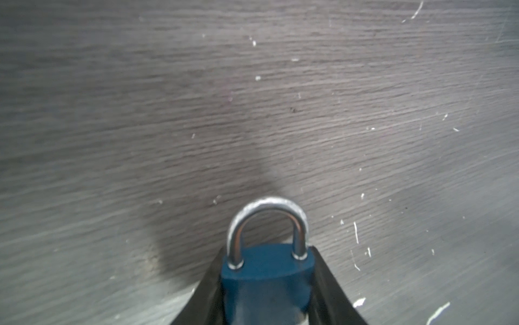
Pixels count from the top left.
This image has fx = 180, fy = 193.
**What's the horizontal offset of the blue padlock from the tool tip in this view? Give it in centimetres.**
Right 0.1 centimetres

